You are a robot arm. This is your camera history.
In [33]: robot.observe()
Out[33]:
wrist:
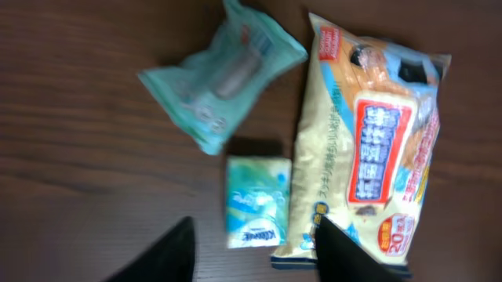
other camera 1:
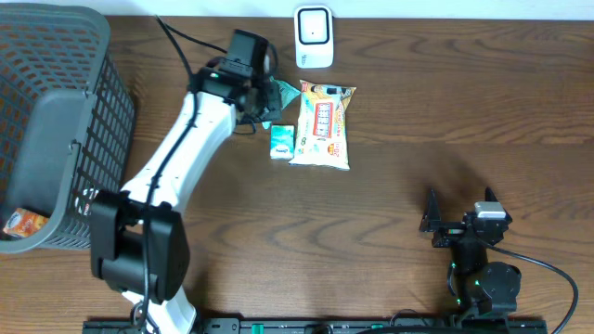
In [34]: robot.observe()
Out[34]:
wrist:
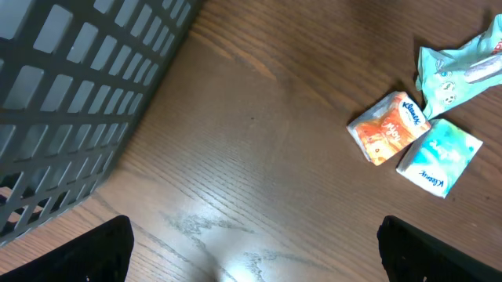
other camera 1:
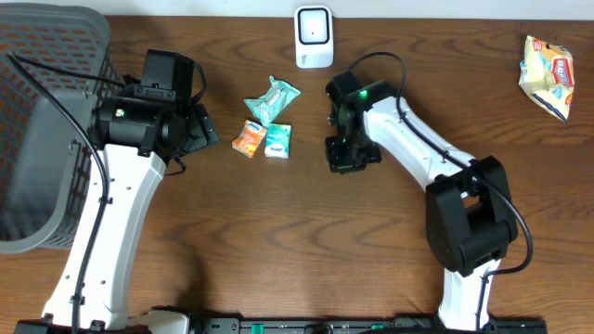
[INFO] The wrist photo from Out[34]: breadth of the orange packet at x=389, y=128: 75 millimetres
